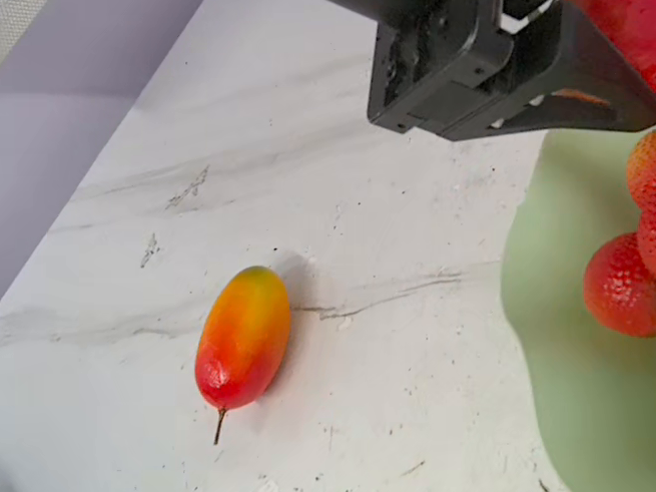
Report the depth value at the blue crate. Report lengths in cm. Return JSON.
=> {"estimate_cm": null}
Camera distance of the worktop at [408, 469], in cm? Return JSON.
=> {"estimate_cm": 32.7}
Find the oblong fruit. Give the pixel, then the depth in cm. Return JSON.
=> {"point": [242, 336], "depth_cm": 38.4}
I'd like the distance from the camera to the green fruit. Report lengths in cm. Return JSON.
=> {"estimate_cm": null}
